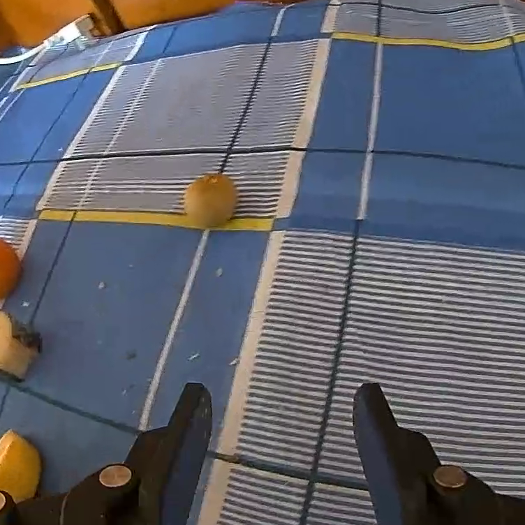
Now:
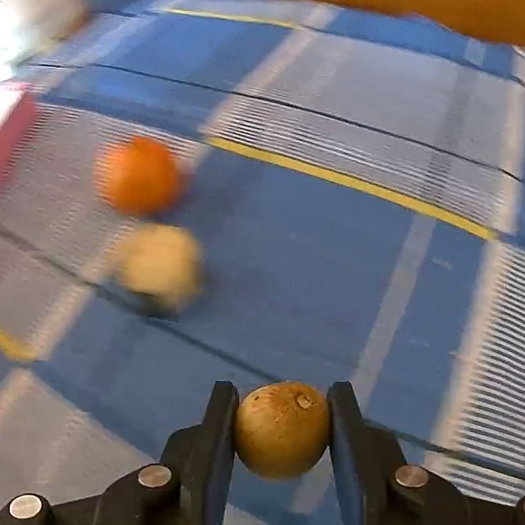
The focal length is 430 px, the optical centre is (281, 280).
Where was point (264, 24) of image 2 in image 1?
[92, 73]
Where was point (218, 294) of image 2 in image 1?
[51, 352]
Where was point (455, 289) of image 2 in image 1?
[231, 295]
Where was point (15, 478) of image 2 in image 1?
out of view
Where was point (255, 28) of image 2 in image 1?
[85, 80]
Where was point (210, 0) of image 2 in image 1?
[52, 63]
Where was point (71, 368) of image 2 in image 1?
out of view
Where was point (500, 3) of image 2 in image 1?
out of view
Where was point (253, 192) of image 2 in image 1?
[70, 253]
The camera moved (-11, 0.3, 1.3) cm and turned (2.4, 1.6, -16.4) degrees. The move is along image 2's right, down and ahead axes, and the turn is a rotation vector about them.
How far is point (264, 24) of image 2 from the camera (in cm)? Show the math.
Match in image 1: (92, 73)
Lens distortion: too large to triangulate
Estimated depth ~ 32.1 cm
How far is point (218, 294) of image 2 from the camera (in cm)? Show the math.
Match in image 1: (51, 352)
Lens distortion: too large to triangulate
Estimated depth ~ 19.0 cm
